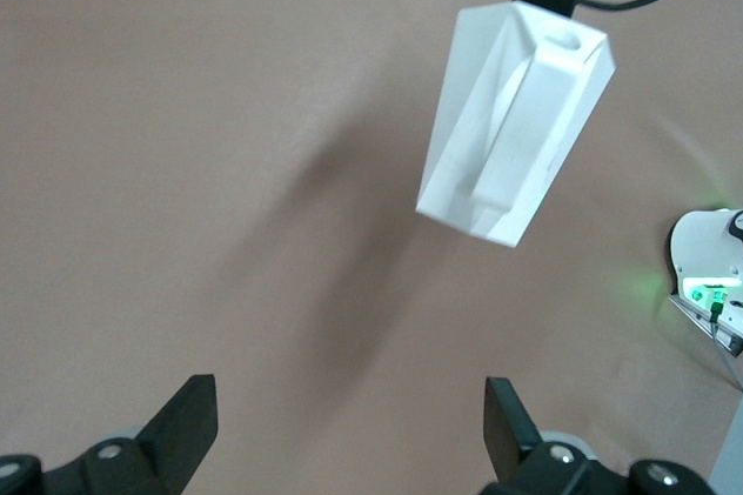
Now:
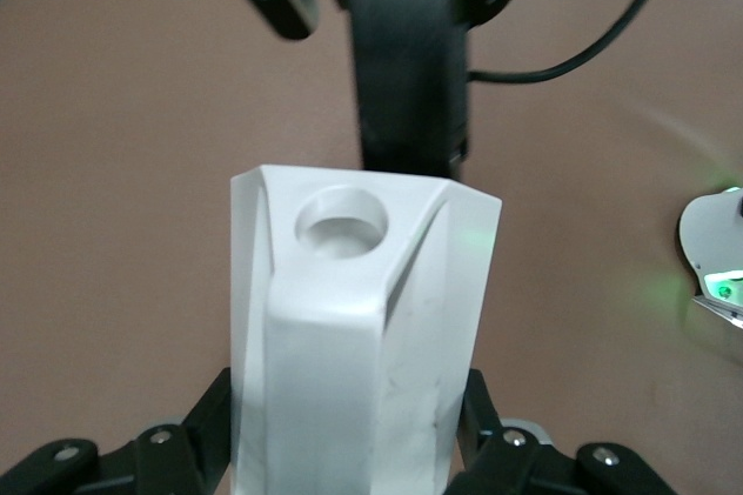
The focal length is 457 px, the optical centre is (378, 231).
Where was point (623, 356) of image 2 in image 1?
[602, 332]
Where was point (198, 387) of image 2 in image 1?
[243, 284]
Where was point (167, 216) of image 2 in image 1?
[236, 128]
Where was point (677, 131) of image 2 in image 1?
[689, 150]
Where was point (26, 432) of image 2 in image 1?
[91, 291]
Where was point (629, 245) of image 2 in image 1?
[627, 240]
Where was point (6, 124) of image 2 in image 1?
[101, 10]
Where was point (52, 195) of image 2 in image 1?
[135, 86]
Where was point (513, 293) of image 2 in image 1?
[522, 259]
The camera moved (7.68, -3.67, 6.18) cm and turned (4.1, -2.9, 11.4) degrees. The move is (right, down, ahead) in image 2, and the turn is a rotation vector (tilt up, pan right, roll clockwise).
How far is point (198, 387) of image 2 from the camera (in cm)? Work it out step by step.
Same point in image 1: (243, 284)
Lens distortion: small
Corrected for the turn = (243, 284) rotated by (-4.1, 2.9, -11.4) degrees = (282, 340)
Disparity in x = 282 - 198 = 84 px
Pixels from centre = 282 - 378 = -96 px
Depth = (focal length * move right - pixels from centre * move ahead) / disparity = (457 * 7.68 - (-96) * 6.18) / 84 = (3509.76 - (-593.28)) / 84 = 4103.04 / 84 = 48.8 cm
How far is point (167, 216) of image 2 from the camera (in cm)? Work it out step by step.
Same point in image 1: (236, 128)
Lens distortion: small
Corrected for the turn = (236, 128) rotated by (-4.1, 2.9, -11.4) degrees = (248, 190)
Disparity in x = 248 - 167 = 81 px
Pixels from centre = 248 - 378 = -130 px
Depth = (focal length * move right - pixels from centre * move ahead) / disparity = (457 * 7.68 - (-130) * 6.18) / 81 = (3509.76 - (-803.4)) / 81 = 4313.16 / 81 = 53.2 cm
